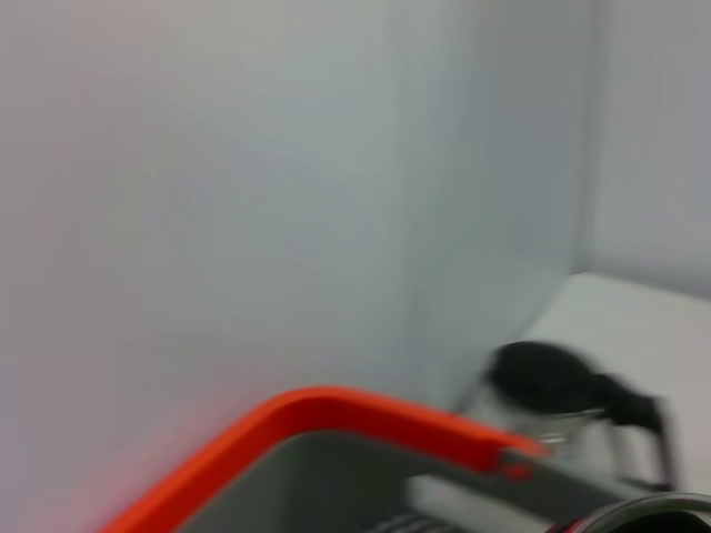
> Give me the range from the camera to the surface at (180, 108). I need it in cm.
29.0cm
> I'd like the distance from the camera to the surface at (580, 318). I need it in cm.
74.2cm
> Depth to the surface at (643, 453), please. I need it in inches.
21.9in
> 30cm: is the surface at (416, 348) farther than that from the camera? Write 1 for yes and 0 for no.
1
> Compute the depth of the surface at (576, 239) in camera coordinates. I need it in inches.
32.9in
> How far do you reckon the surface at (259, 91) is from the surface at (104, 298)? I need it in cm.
12.3cm
